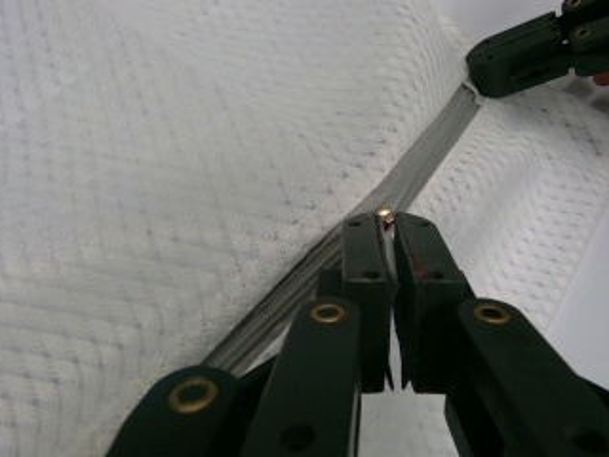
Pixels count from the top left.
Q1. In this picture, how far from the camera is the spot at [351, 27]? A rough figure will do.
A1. around 197 millimetres

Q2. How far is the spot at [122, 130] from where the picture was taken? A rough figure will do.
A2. around 165 millimetres

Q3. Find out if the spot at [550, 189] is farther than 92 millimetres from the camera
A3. yep

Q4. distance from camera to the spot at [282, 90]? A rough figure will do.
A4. around 181 millimetres

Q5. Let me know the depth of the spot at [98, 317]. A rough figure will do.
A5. around 135 millimetres

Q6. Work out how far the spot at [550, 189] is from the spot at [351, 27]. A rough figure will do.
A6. around 121 millimetres

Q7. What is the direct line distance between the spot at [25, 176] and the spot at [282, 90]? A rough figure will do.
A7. around 101 millimetres

